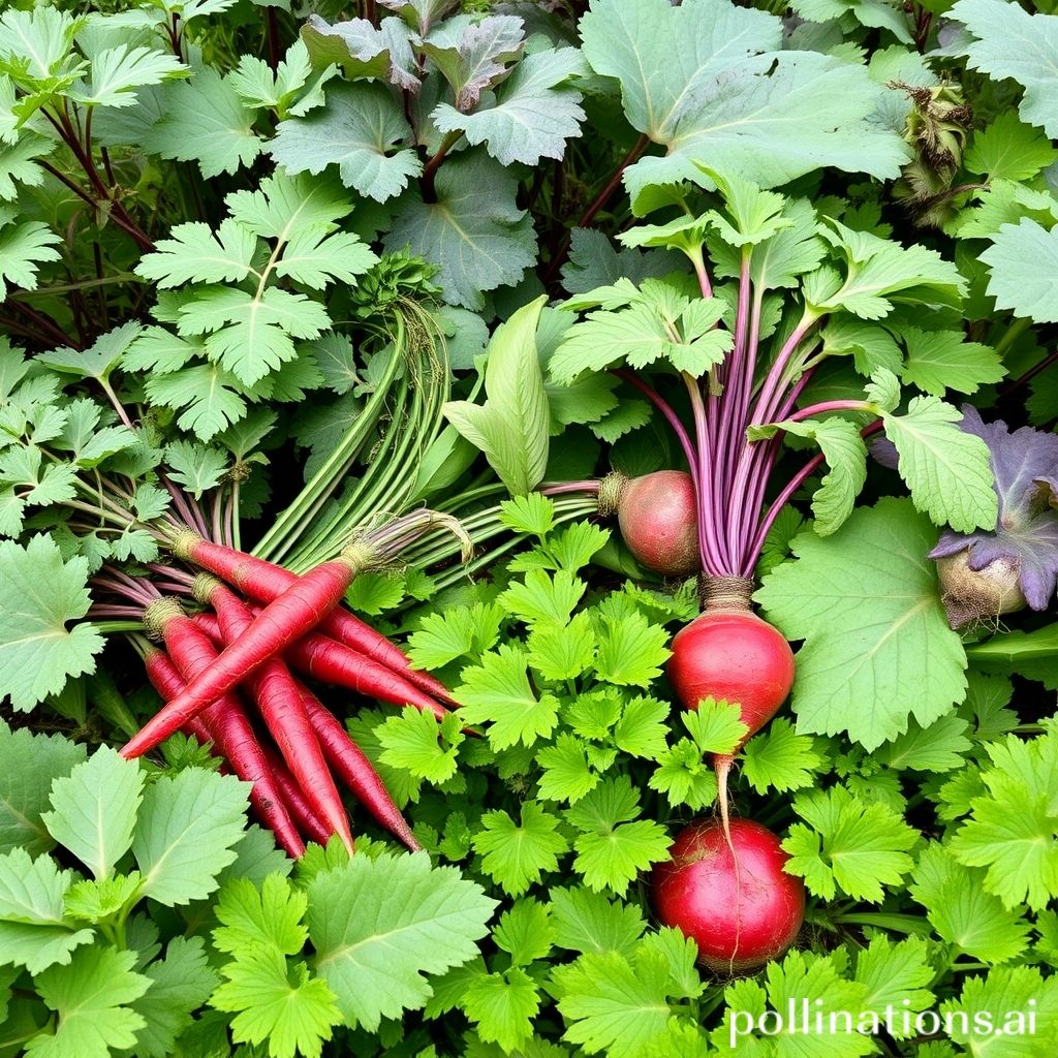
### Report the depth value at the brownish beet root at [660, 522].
65 cm

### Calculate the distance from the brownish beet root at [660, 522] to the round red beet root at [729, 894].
19 cm

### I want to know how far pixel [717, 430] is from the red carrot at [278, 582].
24 cm

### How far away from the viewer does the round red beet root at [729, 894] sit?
58 cm

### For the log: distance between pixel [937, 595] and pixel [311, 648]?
32 cm

